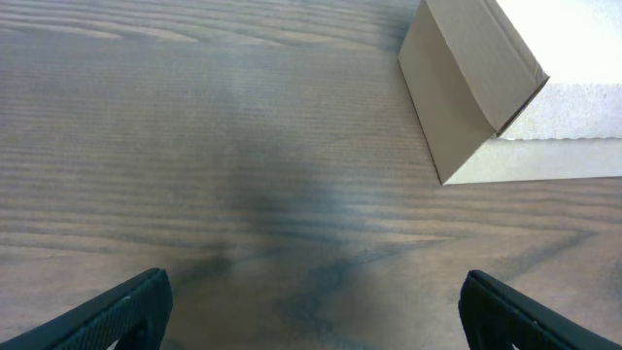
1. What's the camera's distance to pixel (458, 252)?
20.0 centimeters
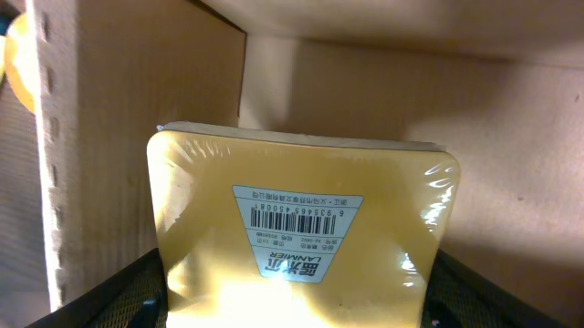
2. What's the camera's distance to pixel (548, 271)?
13.8 centimeters
